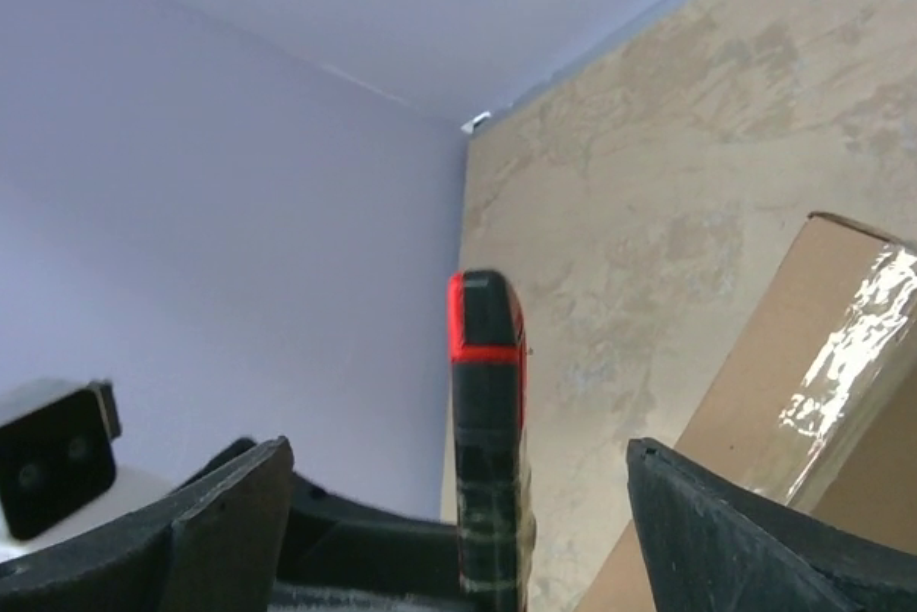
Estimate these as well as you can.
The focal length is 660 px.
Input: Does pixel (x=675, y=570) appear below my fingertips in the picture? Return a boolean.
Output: true
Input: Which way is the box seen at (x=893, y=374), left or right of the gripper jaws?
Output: right
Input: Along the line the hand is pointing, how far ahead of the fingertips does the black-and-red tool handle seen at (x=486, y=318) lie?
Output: 0.027 meters
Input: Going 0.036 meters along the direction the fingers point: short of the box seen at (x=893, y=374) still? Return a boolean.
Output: true
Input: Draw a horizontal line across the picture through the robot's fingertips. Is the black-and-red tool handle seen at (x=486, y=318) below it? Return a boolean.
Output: false
